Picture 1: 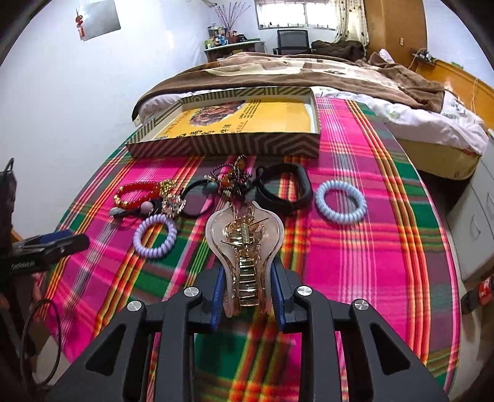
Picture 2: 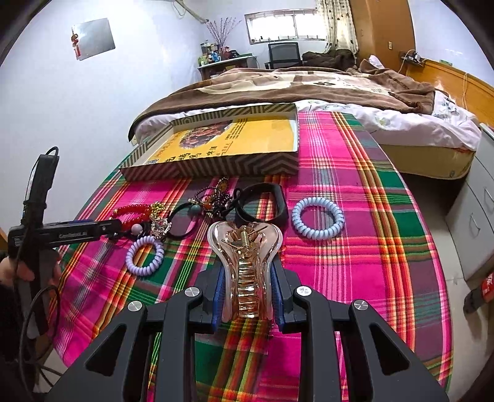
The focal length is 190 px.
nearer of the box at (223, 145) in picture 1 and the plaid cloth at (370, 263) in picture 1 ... plaid cloth
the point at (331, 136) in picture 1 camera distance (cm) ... 25.9
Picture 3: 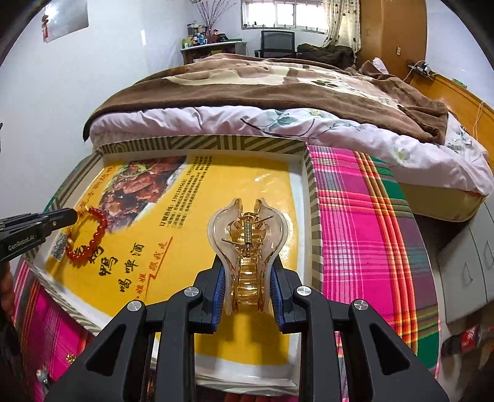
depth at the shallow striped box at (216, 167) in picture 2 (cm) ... 25.8
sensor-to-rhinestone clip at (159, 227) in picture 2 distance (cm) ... 20.8
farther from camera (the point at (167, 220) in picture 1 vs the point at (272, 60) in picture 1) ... point at (272, 60) in picture 1
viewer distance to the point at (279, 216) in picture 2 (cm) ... 17.8
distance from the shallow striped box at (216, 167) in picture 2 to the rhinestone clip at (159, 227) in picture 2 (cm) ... 11.2
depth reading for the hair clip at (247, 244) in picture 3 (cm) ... 10.4
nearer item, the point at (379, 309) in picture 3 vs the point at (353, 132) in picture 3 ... point at (379, 309) in picture 3
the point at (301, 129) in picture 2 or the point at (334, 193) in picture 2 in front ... point at (334, 193) in picture 2
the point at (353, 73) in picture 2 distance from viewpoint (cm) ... 129.8
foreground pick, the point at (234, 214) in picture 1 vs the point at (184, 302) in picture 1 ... point at (184, 302) in picture 1
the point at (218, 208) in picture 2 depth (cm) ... 20.6
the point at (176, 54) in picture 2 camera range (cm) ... 165.5
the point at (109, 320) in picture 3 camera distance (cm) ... 10.9
